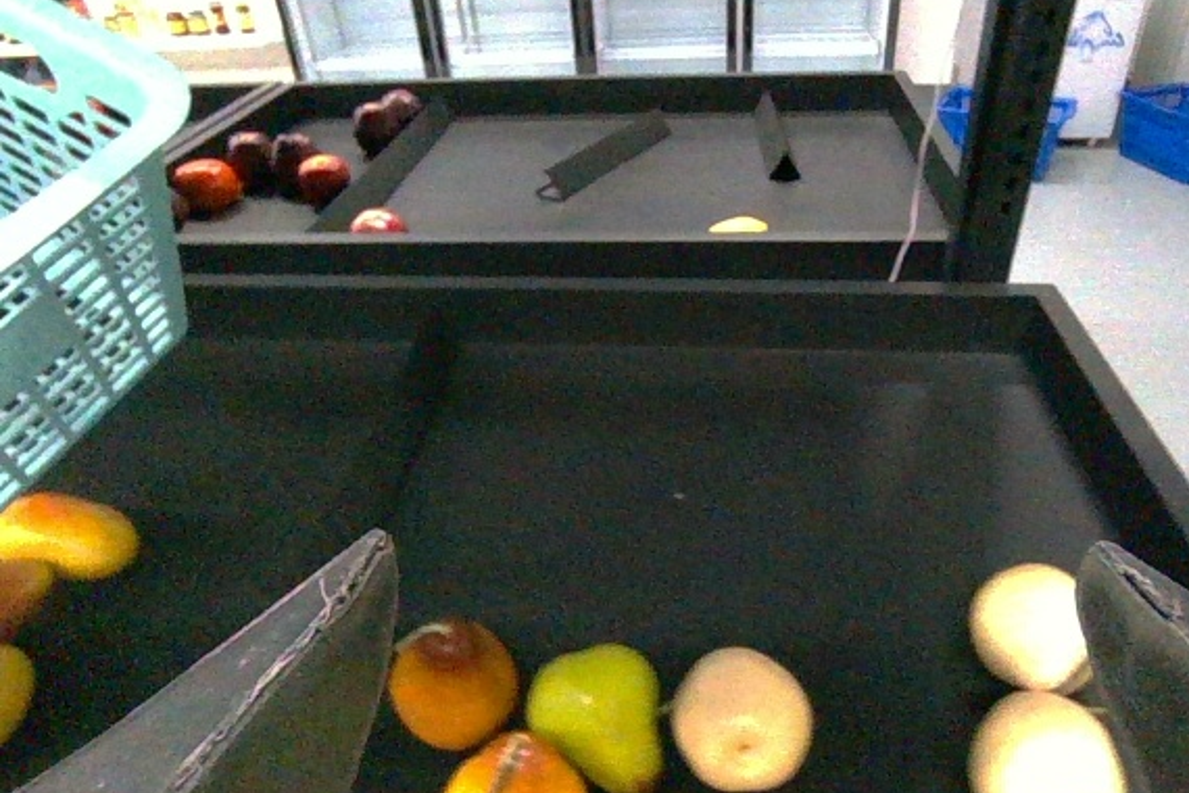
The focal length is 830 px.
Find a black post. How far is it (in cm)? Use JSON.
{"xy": [1031, 59], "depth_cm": 72.5}
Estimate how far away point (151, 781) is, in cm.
6.2
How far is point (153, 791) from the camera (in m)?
0.06
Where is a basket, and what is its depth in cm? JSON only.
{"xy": [74, 286], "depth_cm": 37.5}
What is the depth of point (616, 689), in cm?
48.4
